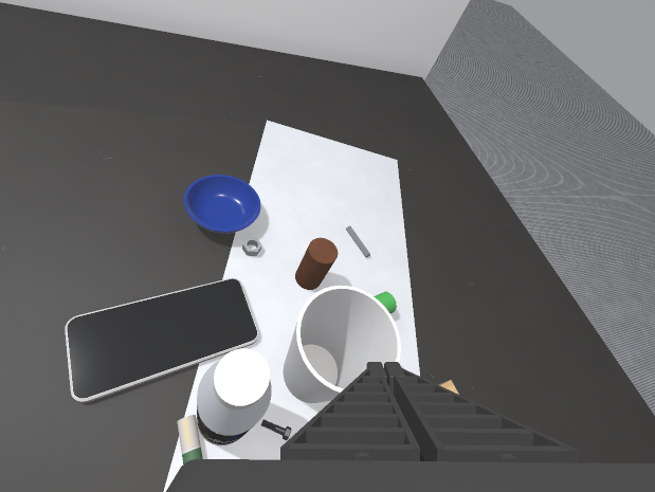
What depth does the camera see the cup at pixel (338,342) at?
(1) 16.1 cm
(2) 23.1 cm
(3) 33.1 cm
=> (3) 33.1 cm
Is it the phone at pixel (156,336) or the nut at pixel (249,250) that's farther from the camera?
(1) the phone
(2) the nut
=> (2) the nut
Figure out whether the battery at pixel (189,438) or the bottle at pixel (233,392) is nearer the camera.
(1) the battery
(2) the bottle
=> (2) the bottle
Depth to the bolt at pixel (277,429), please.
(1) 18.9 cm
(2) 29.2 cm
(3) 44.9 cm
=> (2) 29.2 cm
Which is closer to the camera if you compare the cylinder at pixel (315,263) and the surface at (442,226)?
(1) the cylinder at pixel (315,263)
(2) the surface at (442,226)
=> (1) the cylinder at pixel (315,263)
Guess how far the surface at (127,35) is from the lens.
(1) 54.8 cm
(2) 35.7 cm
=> (1) 54.8 cm
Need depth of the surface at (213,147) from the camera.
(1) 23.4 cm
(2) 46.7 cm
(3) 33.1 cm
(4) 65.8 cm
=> (2) 46.7 cm
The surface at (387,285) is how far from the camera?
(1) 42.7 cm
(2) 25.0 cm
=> (1) 42.7 cm
